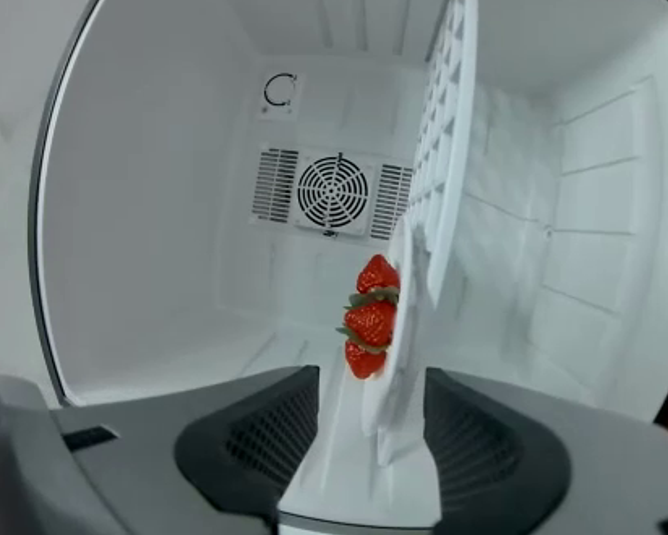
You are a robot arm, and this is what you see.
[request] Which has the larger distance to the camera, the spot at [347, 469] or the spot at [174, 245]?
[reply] spot at [174, 245]
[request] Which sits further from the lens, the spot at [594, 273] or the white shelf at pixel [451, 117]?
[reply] spot at [594, 273]
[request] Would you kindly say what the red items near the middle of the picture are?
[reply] Strawberries
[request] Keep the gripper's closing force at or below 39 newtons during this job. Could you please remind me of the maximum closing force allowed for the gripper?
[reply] The maximum closing force allowed is 39 newtons.
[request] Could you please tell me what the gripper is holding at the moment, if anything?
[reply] Nothing
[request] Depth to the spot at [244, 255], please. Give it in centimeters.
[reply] 31.2
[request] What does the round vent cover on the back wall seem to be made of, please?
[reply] White plastic
